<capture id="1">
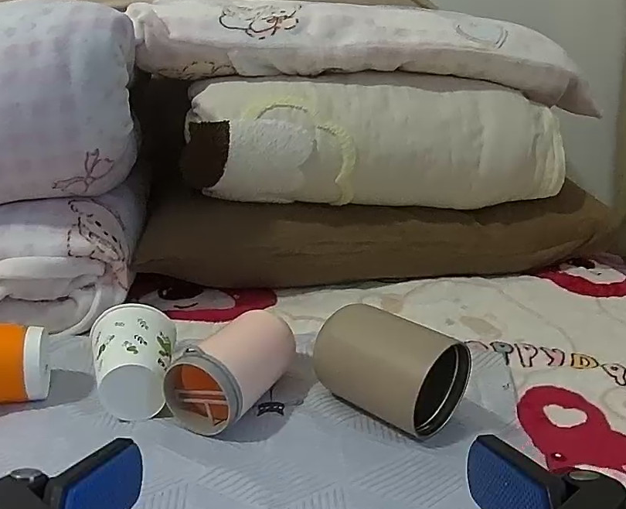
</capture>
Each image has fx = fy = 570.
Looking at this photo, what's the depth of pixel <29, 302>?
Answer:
Its depth is about 52.9cm.
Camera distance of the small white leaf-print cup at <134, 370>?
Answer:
Estimated at 39.4cm.
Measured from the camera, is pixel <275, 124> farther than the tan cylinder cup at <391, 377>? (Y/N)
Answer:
Y
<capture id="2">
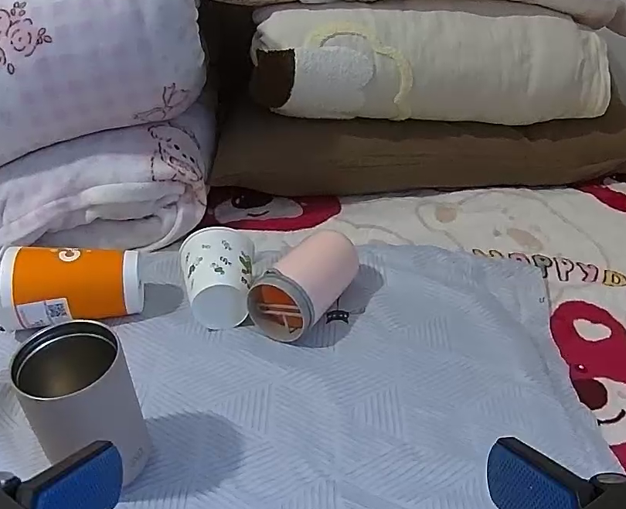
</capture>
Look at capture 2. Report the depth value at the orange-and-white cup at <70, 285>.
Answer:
Roughly 49.1cm.
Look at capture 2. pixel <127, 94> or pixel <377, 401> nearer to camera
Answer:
Pixel <377, 401> is closer.
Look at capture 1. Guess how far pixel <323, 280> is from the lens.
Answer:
About 70.6cm.
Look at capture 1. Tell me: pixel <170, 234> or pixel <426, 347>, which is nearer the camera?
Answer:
Pixel <426, 347> is closer.
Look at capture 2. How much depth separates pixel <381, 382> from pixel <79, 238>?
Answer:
Around 16.7cm, I think.
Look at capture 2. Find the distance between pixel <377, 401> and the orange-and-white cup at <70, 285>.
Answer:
The distance is about 29.0cm.
